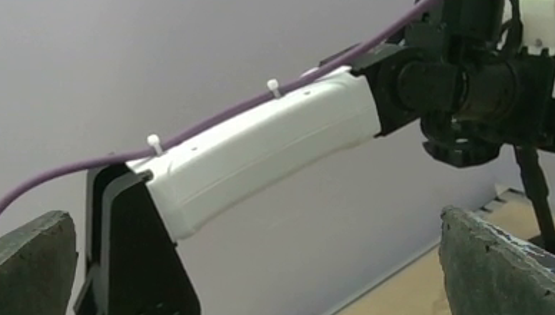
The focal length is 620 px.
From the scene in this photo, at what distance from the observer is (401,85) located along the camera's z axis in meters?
0.465

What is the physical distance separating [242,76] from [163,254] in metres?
0.402

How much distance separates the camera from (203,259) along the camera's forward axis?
791 millimetres

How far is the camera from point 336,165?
849mm

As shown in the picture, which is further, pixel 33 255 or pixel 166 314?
pixel 166 314

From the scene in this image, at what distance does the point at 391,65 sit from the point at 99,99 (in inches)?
14.37

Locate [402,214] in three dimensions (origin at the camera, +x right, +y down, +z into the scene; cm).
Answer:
(18.2, 8.2, 91.5)

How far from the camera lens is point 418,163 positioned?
0.911 metres

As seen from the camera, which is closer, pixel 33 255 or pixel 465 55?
pixel 33 255

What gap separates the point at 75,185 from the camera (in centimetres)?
69.8

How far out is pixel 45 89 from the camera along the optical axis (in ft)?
2.179

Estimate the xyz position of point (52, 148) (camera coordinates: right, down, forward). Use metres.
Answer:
(-0.250, -0.010, 0.681)

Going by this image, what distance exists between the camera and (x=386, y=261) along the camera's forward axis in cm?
91.8

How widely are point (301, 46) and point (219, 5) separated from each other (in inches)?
4.75

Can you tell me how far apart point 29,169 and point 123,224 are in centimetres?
34.4

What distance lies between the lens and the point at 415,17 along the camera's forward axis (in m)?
0.502

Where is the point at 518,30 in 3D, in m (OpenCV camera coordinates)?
(0.212, -0.112, 0.550)

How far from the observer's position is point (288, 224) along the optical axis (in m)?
0.833

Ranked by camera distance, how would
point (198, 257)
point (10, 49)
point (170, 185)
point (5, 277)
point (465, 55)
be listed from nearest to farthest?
point (5, 277) → point (170, 185) → point (465, 55) → point (10, 49) → point (198, 257)

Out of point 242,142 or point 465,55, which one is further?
point 465,55

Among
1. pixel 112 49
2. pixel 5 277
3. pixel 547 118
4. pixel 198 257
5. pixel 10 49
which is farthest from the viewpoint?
pixel 198 257

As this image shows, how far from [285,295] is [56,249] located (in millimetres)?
733

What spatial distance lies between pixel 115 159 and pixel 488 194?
2.311 feet
